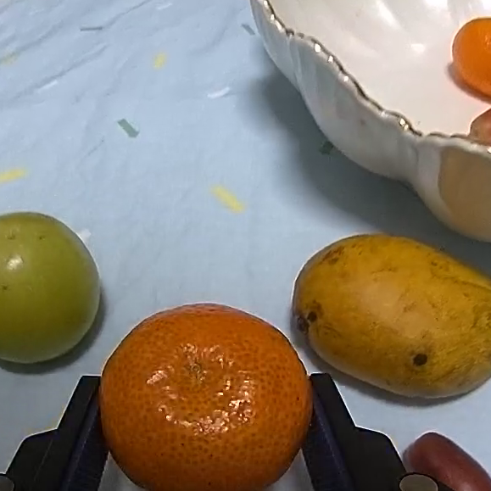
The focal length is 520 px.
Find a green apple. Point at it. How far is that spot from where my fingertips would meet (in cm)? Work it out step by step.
Where the fingertips would meet: pixel (208, 394), depth ≈ 12.9 cm
Green apple: pixel (27, 288), depth ≈ 14.4 cm
Forward = object depth − fingertip depth = 14.4 − 12.9 = 1.5 cm
Right of the fingertips ≈ -5.2 cm
Down from the fingertips ≈ -2.6 cm
Distance = √(forward² + right² + down²) = √(1.5² + (-5.2)² + (-2.6)²) = 6.0 cm
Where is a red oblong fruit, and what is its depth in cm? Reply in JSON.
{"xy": [451, 469], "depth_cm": 12.2}
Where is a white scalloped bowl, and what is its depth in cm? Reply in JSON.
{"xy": [366, 108], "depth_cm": 14.6}
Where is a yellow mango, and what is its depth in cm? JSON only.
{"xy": [409, 316], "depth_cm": 13.5}
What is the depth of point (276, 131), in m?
0.238
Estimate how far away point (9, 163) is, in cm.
23.2
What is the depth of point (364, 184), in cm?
21.4
